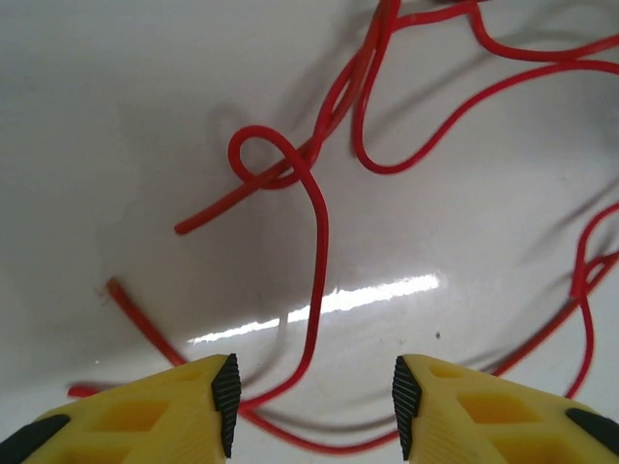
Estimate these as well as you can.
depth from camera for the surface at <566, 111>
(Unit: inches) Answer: 5.1 in
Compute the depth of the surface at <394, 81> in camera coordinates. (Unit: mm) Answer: 110 mm
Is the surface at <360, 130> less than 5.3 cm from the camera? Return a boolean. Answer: false
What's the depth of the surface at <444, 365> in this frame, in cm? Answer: 8.2 cm
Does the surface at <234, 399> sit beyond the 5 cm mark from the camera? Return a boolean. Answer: true
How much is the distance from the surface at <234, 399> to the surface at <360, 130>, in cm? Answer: 7.9 cm
